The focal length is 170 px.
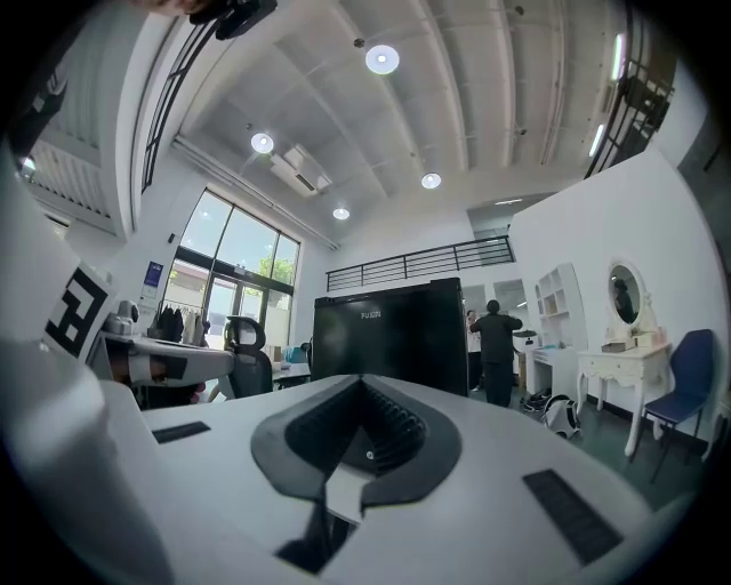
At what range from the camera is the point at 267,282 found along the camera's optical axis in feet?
15.018

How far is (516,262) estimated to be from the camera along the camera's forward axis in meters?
3.375

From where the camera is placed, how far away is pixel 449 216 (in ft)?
14.807

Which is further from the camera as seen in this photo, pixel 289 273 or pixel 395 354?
pixel 289 273

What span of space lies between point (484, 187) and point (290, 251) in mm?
6402

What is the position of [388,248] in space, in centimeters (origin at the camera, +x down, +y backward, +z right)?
(-131.8, -526.7, 77.9)

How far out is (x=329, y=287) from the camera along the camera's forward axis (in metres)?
6.079

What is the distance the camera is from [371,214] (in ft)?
18.973

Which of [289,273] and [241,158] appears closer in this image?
[241,158]

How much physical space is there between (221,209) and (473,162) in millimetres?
7137

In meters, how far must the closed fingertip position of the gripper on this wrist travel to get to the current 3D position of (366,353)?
0.308

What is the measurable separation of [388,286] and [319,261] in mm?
2668

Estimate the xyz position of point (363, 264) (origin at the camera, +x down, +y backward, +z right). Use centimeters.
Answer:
(-85.0, -554.6, -0.7)

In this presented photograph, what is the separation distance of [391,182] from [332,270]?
3.560m

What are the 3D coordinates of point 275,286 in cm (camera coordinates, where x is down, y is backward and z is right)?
(-13.0, -477.3, -260.6)

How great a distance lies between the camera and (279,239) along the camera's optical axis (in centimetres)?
506.6

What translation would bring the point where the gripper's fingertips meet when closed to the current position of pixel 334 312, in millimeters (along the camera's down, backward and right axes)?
(8, -365, -76)

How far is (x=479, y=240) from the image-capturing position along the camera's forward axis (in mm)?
4013

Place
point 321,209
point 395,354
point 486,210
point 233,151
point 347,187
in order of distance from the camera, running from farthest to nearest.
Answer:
point 321,209
point 347,187
point 486,210
point 233,151
point 395,354

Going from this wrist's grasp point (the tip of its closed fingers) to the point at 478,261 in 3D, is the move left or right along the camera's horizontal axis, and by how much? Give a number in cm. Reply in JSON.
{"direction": "right", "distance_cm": 297.2}

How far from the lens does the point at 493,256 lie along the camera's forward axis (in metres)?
3.778

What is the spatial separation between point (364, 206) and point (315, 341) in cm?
611.1

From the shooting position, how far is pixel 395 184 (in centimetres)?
494.0

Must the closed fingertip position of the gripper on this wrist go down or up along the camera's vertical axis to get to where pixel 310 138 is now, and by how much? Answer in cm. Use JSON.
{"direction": "up", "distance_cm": 383.0}

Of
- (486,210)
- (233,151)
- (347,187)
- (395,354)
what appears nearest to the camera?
(395,354)

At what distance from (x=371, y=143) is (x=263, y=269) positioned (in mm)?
4529

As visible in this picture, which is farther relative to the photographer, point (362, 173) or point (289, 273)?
point (289, 273)
